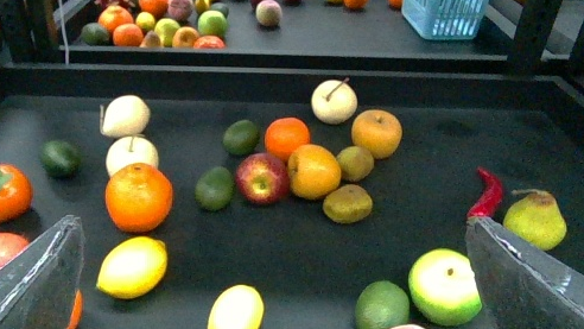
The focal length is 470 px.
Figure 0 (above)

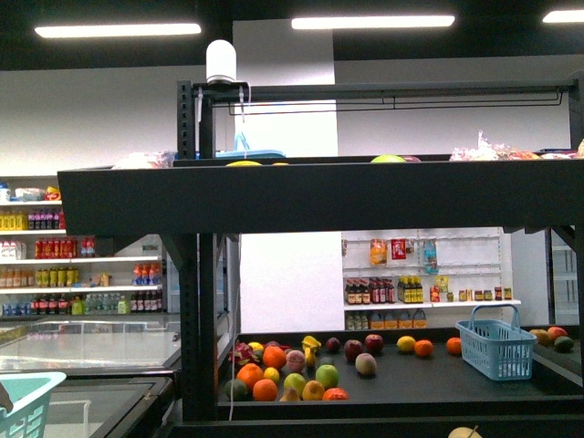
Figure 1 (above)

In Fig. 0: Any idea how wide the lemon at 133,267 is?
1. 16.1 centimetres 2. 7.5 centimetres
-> 2.
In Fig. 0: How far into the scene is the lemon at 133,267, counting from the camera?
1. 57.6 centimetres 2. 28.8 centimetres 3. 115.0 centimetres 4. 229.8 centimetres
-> 1.
